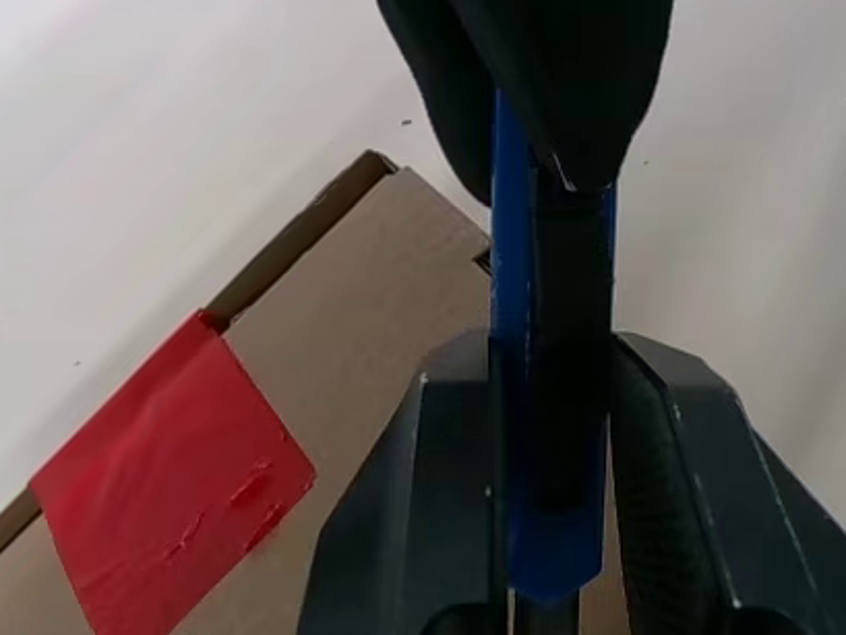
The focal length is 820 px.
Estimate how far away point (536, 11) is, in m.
0.079
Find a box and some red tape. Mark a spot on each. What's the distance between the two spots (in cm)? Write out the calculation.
Box: pixel (309, 336), depth ≈ 14.6 cm
Red tape: pixel (178, 476), depth ≈ 14.3 cm
Gap across the image ≈ 3.4 cm
Depth gap = 14.6 - 14.3 = 0.3 cm
Distance = √(gap across the image² + depth gap²) = √(3.4² + 0.3²) = 3.4 cm
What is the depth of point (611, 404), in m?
0.090
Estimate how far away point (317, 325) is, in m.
0.146
